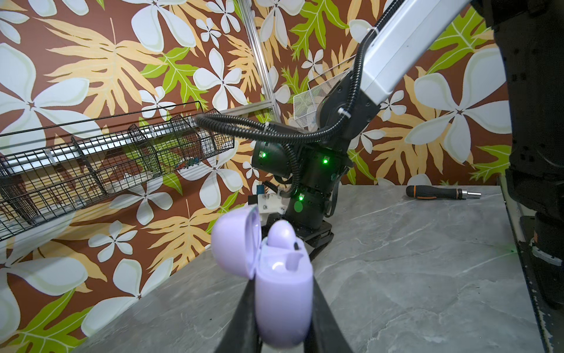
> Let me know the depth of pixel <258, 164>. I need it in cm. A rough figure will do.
27 cm
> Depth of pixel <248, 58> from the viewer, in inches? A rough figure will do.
34 in
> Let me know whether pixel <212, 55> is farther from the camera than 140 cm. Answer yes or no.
No
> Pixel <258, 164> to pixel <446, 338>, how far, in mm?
333 mm
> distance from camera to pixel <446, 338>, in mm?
264 mm
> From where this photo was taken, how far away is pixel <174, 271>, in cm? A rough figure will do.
63 cm
